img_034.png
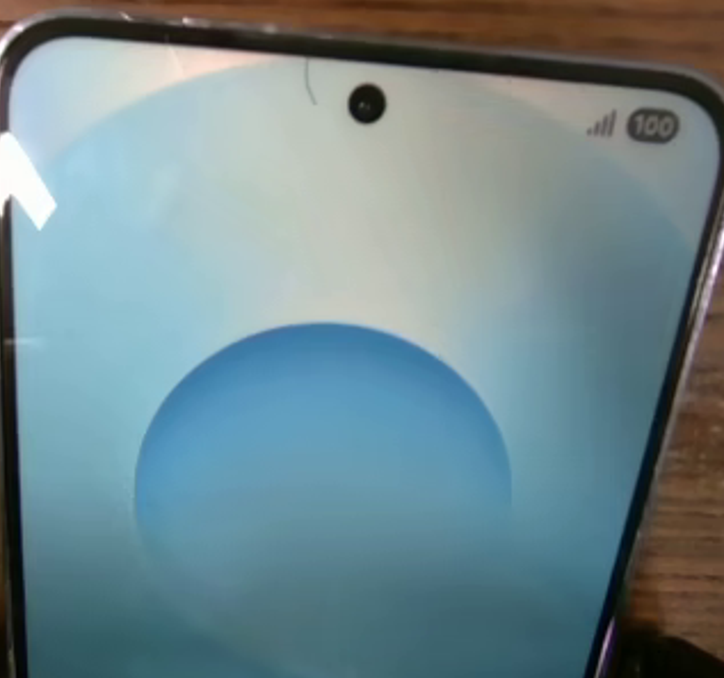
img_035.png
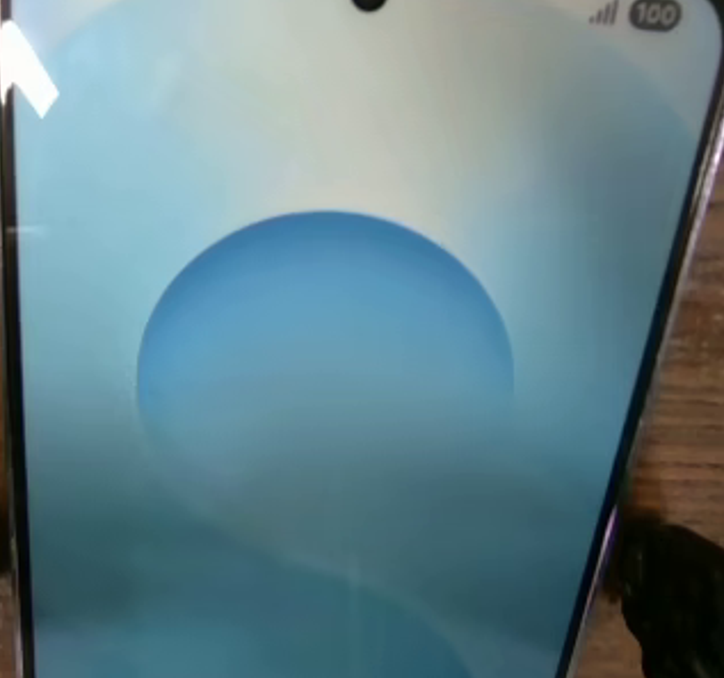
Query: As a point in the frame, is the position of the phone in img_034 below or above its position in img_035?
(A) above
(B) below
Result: (B)
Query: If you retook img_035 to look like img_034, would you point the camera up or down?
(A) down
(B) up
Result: (B)
